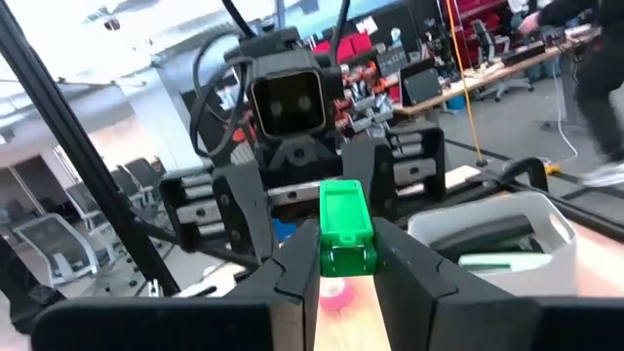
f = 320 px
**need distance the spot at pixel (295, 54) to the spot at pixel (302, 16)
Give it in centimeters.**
~512.0 cm

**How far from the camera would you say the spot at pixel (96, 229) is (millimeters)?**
~3332 mm

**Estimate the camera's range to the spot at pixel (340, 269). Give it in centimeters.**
~9.1 cm

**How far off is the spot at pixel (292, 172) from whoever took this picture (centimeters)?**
~20.2 cm

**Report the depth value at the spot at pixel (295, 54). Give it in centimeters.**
~20.9 cm

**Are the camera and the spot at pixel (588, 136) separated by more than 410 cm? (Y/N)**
N

